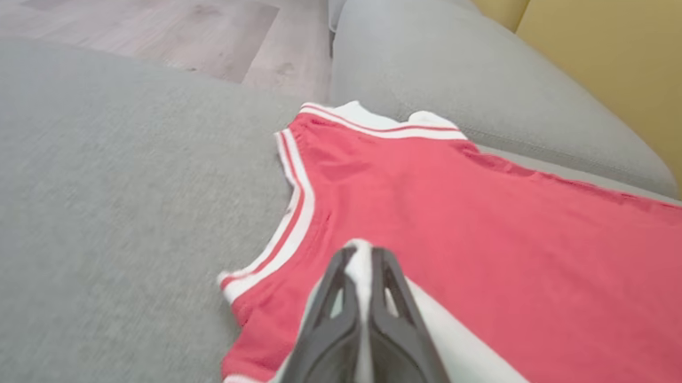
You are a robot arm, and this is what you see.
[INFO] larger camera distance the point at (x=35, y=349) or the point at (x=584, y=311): The point at (x=584, y=311).
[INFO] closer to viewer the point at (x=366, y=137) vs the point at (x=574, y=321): The point at (x=574, y=321).
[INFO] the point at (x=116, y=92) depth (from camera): 13 inches.
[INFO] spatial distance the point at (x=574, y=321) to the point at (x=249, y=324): 7 inches.
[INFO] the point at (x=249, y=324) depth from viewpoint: 7 inches.
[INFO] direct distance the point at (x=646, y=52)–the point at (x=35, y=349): 45 inches.
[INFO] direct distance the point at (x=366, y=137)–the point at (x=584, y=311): 8 inches.
